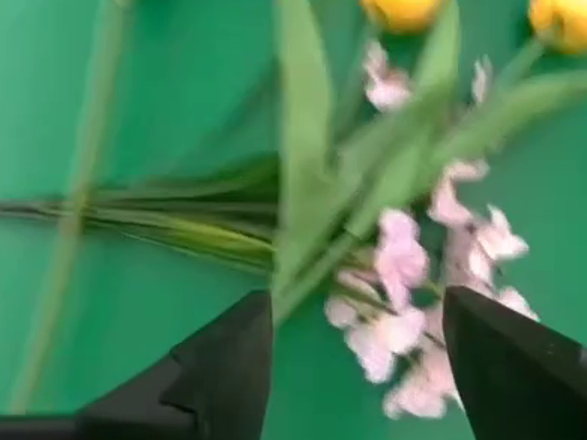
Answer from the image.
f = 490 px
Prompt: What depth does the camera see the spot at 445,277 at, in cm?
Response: Roughly 19.9 cm.

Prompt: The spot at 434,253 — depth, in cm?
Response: The depth is 20.3 cm.

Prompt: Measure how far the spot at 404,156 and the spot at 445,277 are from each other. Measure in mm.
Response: roughly 54 mm

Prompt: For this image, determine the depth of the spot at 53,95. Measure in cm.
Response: I'd estimate 23.1 cm.

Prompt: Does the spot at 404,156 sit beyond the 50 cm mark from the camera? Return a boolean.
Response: false

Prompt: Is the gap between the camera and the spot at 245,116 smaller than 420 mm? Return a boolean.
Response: true

